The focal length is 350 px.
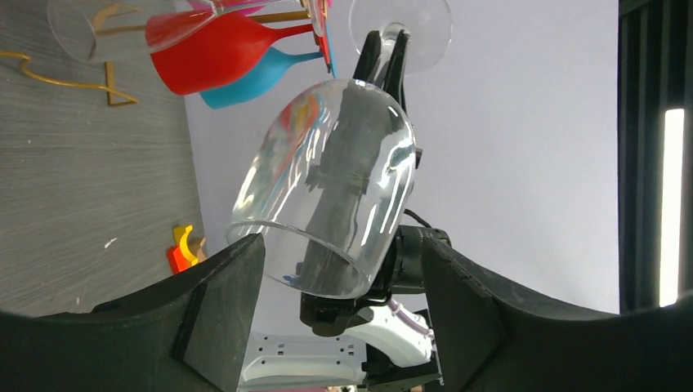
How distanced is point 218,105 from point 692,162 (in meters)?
2.43

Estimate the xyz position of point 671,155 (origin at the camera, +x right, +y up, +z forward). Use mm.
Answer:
(1810, 231, 1944)

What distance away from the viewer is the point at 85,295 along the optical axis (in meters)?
0.44

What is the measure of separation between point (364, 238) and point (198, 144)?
2.444ft

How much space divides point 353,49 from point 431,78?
0.586 feet

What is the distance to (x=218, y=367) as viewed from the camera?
9.8 centimetres

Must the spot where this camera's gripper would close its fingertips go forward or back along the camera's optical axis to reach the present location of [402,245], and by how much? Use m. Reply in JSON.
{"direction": "forward", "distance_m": 0.158}

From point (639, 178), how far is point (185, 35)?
2.75 meters

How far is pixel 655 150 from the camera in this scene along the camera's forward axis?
2.06m

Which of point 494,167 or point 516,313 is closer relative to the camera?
point 516,313

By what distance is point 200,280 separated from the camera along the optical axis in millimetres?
91

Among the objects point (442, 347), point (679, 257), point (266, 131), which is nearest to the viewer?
point (442, 347)

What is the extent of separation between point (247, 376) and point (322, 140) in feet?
1.62

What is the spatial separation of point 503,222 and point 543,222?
3.50 inches

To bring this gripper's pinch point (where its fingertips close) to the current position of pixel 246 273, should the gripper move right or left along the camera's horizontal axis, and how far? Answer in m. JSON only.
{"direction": "left", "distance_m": 0.032}

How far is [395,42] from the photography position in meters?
0.20

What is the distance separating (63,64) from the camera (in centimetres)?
44.2

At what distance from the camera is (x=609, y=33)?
734mm

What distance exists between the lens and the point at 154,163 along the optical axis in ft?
2.04

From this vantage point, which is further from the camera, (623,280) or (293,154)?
(623,280)

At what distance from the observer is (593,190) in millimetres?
782

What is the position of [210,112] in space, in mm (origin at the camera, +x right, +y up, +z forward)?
(-297, 185, 767)

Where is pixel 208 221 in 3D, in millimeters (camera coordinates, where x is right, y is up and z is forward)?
(-314, -57, 804)

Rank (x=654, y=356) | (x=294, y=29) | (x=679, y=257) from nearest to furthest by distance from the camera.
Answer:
(x=654, y=356)
(x=294, y=29)
(x=679, y=257)

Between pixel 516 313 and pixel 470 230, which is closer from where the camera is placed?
pixel 516 313

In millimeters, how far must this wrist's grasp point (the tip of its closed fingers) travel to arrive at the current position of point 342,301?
191

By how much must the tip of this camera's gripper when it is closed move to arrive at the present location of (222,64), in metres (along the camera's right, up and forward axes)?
(-0.122, 0.152, 0.206)
